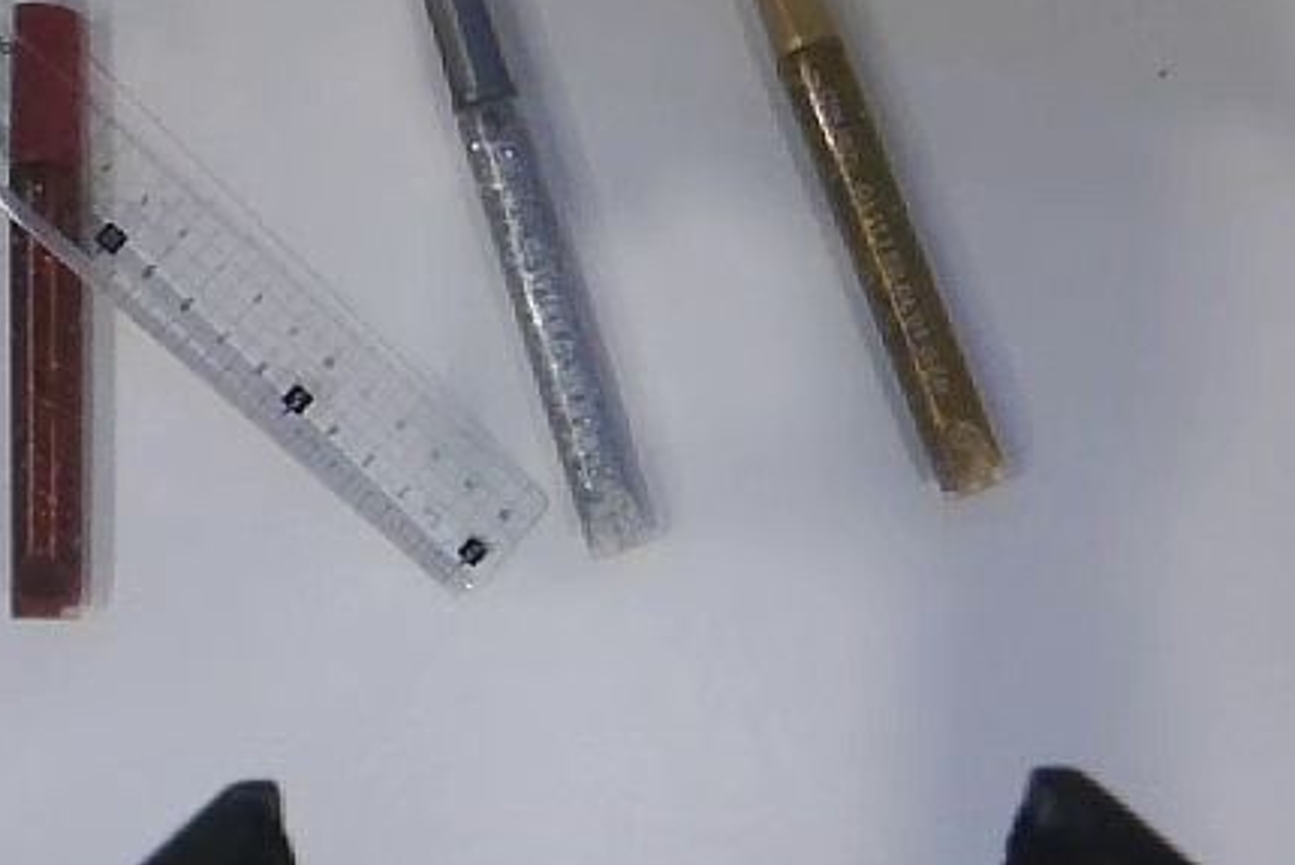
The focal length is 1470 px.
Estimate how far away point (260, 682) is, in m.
0.334
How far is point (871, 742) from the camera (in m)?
0.328
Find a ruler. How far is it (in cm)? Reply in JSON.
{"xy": [170, 245], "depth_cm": 31.7}
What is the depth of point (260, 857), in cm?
10.7
